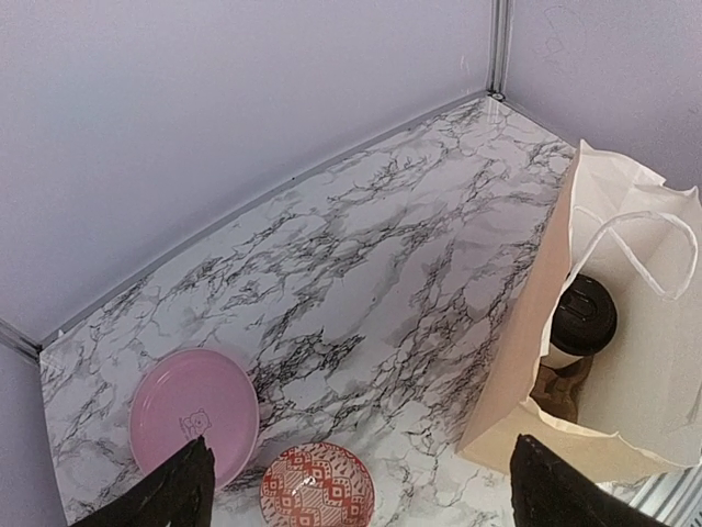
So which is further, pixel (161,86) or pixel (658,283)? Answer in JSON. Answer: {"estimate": "pixel (161,86)"}
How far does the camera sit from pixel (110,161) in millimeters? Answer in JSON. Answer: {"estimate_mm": 460}
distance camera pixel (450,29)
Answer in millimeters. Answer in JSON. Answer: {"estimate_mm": 625}
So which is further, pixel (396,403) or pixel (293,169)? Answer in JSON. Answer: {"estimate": "pixel (293,169)"}
